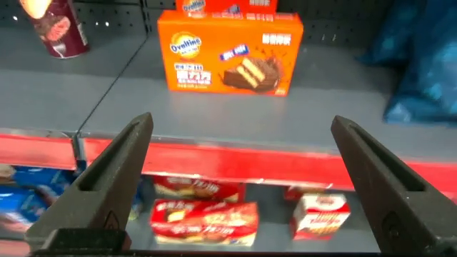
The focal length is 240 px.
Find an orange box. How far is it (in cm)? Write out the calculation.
Pixel: (230, 52)
Opposite edges: (162, 51), (296, 55)
Size in the image = √((296 − 162)² + (55 − 51)²) = 134 px
Physical size ≈ 17.8 cm
Depth = focal length × physical size ÷ size in the image = 240 × 17.8 ÷ 134 = 31.9 cm
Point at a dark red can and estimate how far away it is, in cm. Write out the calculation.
Pixel: (58, 25)
Opposite edges: (38, 33), (75, 14)
Size in the image = √((75 − 38)² + (33 − 14)²) = 42 px
Physical size ≈ 6.4 cm
Depth = focal length × physical size ÷ size in the image = 240 × 6.4 ÷ 42 = 36.6 cm
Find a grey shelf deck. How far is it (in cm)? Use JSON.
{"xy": [353, 240], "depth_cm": 58.2}
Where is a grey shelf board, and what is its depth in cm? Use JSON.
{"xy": [341, 88], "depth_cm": 37.7}
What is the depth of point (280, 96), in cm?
35.4
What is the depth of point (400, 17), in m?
0.377
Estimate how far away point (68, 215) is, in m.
0.066
